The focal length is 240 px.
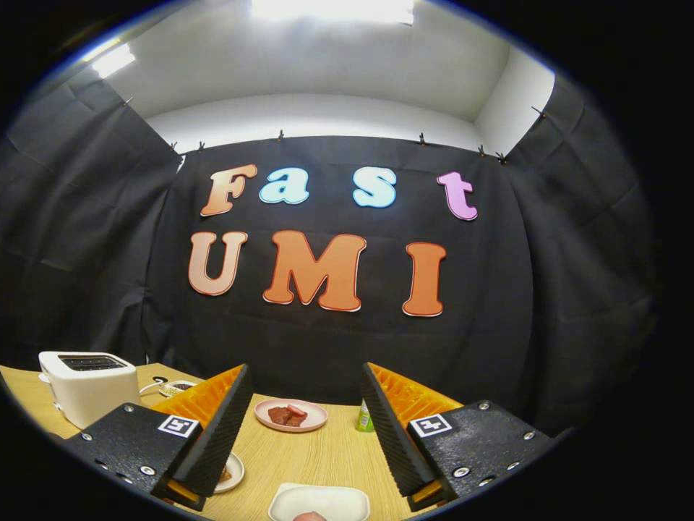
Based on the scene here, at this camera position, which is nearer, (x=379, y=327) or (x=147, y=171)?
(x=379, y=327)

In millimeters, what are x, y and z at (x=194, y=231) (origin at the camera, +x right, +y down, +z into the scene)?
(-737, -175, 978)

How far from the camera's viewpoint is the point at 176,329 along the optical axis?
85.3 centimetres

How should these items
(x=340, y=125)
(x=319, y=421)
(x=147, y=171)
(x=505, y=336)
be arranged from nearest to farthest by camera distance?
1. (x=319, y=421)
2. (x=505, y=336)
3. (x=147, y=171)
4. (x=340, y=125)

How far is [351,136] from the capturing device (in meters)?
1.184

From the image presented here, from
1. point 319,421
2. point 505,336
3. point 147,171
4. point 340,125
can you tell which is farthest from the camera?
point 340,125

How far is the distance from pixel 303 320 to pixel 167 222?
3.134 feet

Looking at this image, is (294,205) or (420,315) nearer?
(420,315)

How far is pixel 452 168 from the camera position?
3.578 feet

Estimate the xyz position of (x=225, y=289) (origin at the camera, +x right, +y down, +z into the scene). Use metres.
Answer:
(-0.488, 0.135, 0.867)

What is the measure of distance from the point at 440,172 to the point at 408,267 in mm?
627

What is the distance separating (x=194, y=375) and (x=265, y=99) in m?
3.762

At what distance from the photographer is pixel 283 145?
1.171 metres

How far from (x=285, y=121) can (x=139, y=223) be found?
7.341 feet

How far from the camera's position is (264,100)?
8.235 feet

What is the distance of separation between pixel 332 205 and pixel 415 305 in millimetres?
568

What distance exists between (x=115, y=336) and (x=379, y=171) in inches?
61.35

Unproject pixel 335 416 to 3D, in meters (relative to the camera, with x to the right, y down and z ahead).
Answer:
(-0.011, 0.490, 0.521)

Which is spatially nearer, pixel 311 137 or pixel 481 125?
pixel 311 137

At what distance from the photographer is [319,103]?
246.5cm

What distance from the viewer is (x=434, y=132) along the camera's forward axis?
2316 millimetres

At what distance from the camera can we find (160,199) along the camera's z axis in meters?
1.011

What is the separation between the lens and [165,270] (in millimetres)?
914
